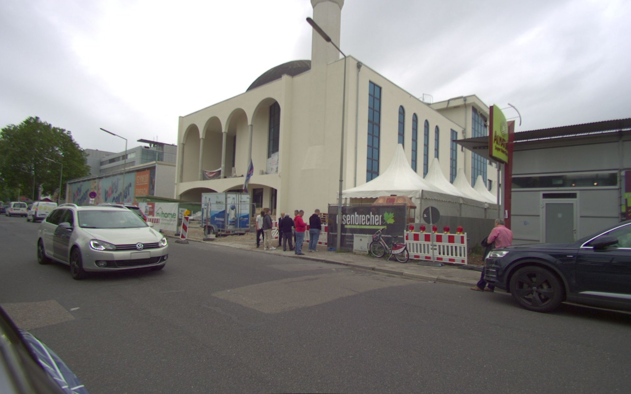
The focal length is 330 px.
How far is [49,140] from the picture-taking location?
75.6m

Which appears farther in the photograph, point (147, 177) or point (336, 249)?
point (147, 177)

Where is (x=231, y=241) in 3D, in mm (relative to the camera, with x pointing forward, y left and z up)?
(17701, 4292, -2406)

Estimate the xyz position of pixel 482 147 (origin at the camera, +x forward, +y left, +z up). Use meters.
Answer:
(15.35, -8.03, 2.20)

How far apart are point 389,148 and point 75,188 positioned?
236ft

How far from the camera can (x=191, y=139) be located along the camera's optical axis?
3752 centimetres

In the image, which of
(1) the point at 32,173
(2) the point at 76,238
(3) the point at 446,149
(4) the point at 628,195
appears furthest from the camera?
(1) the point at 32,173

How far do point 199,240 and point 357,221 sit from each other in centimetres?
965

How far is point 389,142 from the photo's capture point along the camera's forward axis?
82.8ft

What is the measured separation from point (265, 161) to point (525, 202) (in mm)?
20462

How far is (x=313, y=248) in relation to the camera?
536 inches

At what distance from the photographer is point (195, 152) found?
3790cm

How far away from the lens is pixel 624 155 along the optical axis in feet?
38.7

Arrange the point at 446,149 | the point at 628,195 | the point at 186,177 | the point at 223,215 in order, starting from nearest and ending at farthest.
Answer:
the point at 628,195, the point at 223,215, the point at 446,149, the point at 186,177

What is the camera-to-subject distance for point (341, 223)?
45.0 feet

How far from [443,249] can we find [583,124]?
743 cm

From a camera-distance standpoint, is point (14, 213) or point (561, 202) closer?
point (561, 202)

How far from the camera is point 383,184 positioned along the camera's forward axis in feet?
56.8

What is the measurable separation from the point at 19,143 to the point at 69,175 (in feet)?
36.6

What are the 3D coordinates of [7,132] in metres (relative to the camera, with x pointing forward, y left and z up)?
(70.77, 65.36, 13.30)

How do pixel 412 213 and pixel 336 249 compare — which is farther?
pixel 412 213

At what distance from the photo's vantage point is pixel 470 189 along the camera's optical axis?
2537 cm

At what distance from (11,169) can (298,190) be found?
81.8 meters
